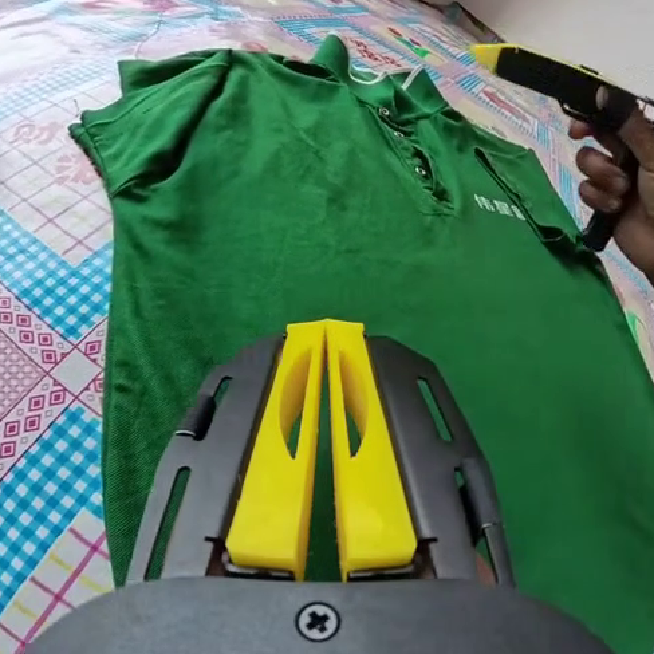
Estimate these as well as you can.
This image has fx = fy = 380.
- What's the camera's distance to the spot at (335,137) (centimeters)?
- ~40.6 cm
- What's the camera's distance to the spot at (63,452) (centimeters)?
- ~17.0 cm
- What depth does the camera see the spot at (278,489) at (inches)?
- ~2.9 in
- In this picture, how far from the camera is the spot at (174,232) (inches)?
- ~10.3 in
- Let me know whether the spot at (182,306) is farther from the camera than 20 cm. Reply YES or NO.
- YES
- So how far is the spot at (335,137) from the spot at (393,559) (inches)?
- ~17.1 in
